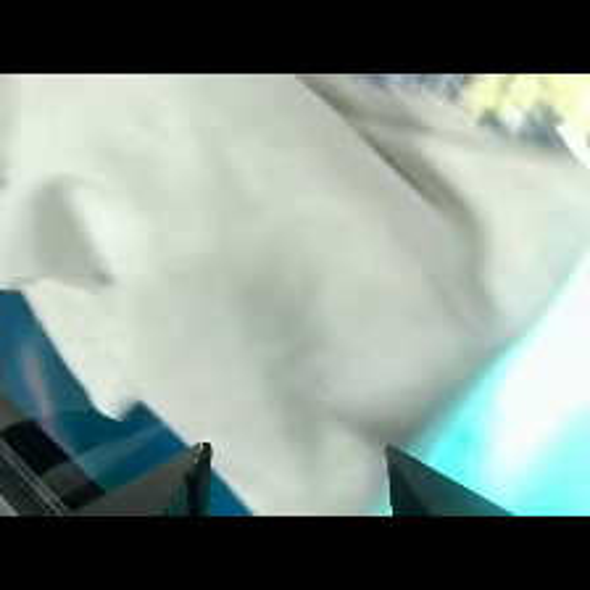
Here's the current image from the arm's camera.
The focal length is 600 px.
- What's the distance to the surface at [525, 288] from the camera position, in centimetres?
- 22.6 cm.
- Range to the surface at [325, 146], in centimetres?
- 26.5 cm.
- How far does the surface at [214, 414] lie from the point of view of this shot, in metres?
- 0.333 m.
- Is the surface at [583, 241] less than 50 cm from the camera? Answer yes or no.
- Yes.
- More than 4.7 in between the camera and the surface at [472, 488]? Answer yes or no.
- Yes.
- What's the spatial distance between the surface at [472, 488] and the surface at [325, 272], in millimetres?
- 113 mm.
